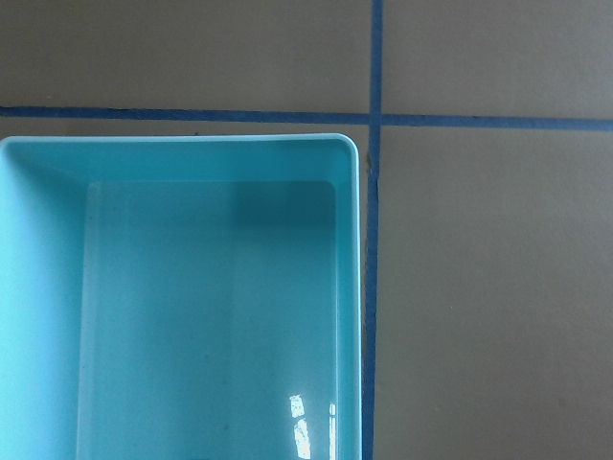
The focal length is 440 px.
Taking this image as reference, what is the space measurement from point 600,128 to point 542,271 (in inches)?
5.37

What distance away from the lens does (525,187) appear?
385 millimetres

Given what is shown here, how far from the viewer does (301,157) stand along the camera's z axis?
325mm

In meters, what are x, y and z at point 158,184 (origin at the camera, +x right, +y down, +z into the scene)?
(-0.132, -0.039, 0.394)

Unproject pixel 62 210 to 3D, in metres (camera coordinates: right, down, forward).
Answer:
(-0.203, -0.015, 0.366)

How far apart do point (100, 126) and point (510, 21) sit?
1.255 feet

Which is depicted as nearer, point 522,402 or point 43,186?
point 43,186

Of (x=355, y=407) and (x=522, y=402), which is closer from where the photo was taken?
(x=355, y=407)

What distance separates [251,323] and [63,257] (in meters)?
0.17

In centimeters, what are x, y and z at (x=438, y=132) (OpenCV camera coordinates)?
(11.5, -8.5, 39.1)

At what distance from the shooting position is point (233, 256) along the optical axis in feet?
1.27

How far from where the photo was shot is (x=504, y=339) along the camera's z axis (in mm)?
375

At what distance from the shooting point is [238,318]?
0.38m

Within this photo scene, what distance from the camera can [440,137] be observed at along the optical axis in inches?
15.39

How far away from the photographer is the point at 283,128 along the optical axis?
396 millimetres

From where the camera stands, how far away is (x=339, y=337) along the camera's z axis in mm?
377

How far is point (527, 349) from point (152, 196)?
34.9cm

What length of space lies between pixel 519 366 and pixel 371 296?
0.449 ft

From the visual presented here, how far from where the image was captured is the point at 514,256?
380 millimetres

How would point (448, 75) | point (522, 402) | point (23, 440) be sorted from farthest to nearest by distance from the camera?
point (448, 75) → point (522, 402) → point (23, 440)

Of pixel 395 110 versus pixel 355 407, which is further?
pixel 395 110

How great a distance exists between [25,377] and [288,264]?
214 millimetres

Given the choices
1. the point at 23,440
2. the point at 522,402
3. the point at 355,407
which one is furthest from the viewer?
the point at 522,402
